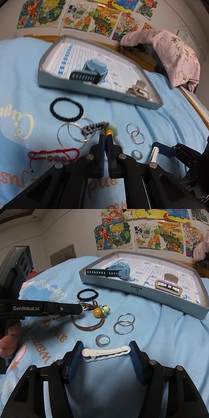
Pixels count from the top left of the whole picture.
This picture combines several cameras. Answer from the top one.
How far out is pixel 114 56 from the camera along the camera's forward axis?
376 millimetres

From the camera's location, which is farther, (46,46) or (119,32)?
(119,32)

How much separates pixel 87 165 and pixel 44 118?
4.02 inches

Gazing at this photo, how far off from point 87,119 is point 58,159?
8.4 centimetres

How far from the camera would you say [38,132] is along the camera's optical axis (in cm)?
11.0

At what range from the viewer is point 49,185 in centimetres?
4.3

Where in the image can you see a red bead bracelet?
[53,155]

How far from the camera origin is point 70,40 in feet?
0.96

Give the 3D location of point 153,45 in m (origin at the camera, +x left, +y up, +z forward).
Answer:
(-0.316, 0.393, 0.512)

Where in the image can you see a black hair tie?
(66,109)

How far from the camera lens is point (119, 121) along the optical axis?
0.632 feet

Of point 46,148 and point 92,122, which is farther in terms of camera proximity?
point 92,122

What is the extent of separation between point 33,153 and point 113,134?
12.3 centimetres

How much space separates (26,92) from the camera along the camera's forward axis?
0.13 metres

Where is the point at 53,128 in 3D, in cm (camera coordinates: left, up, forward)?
(7.3, -3.3, 12.7)

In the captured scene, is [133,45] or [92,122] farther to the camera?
[133,45]

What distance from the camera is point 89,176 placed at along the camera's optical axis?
63 mm

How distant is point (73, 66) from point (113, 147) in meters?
0.21

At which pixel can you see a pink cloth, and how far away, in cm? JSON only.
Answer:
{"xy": [171, 53], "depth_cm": 42.7}

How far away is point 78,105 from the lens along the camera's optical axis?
0.571ft
